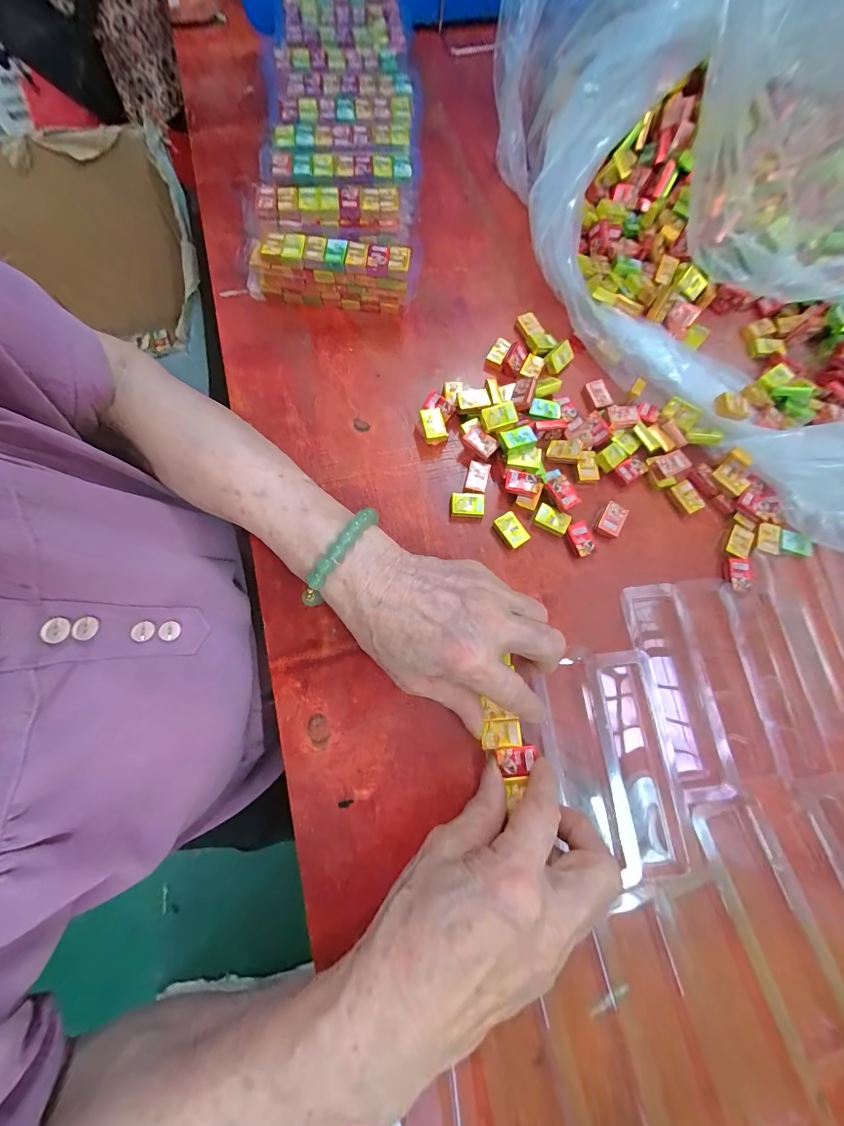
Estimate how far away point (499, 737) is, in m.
0.23
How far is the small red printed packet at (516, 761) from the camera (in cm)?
23.0
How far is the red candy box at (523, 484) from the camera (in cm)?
28.9
